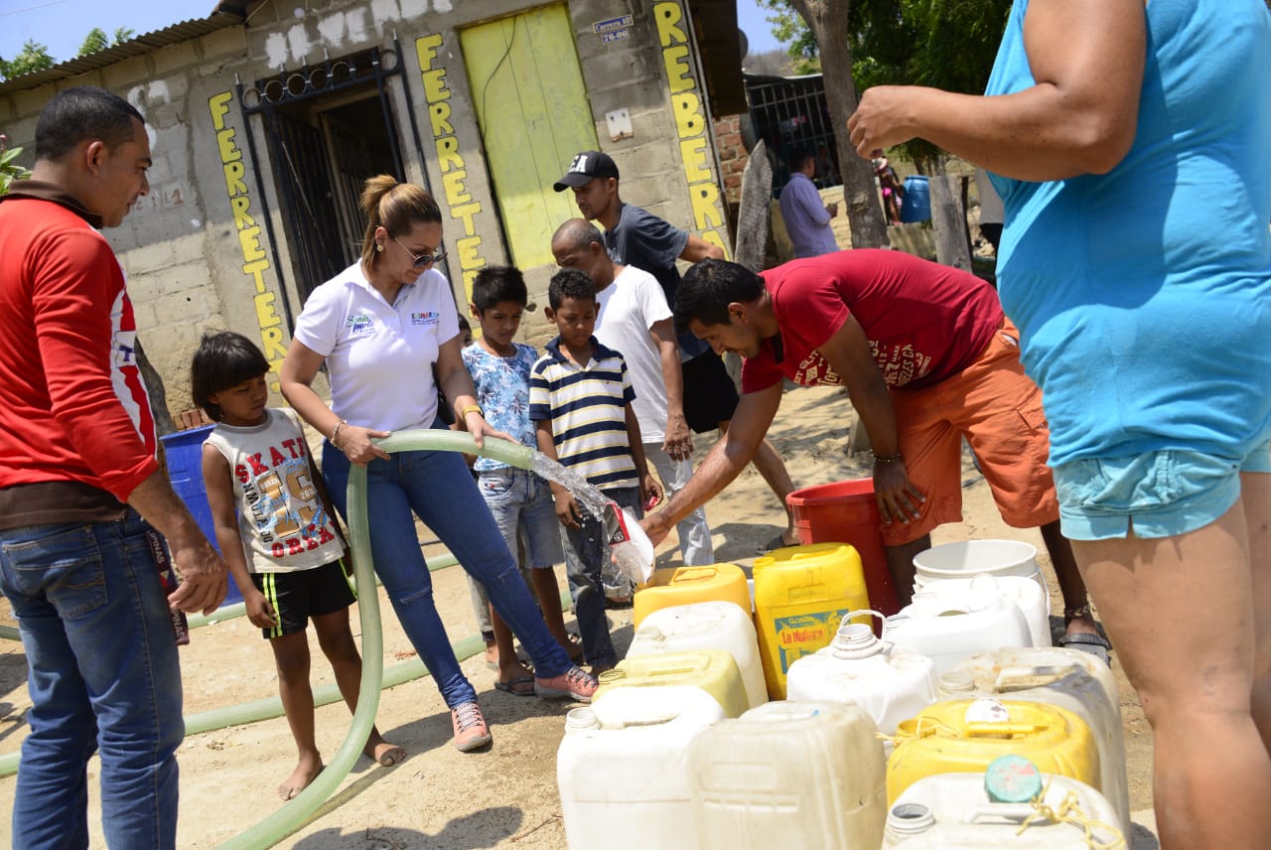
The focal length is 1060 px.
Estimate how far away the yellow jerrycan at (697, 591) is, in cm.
332.2
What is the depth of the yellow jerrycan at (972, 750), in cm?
194.1
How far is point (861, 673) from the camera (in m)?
2.523
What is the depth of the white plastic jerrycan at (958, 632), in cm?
274.2
